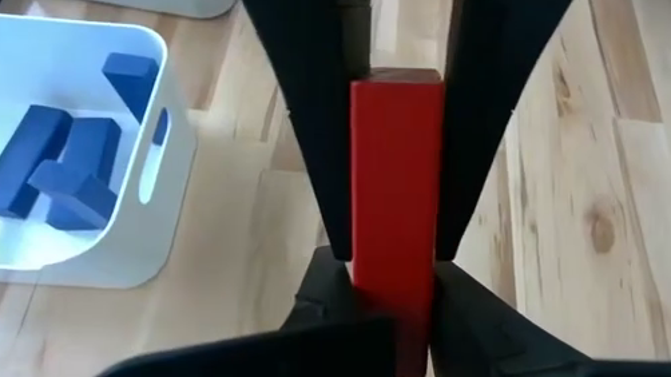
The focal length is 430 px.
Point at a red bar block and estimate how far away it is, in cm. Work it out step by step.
Pixel: (396, 98)
Edges: (352, 220), (435, 225)
Size in pixels = √((435 - 352)² + (225 - 220)²) = 83 px
True size ≈ 1.4 cm
Distance = focal length · true size / size in pixels = 430 · 1.4 / 83 = 7.3 cm
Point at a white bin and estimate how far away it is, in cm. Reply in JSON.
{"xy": [31, 58], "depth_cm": 26.5}
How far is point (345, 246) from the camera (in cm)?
8.1
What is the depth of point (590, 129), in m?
0.343
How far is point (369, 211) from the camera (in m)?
0.073
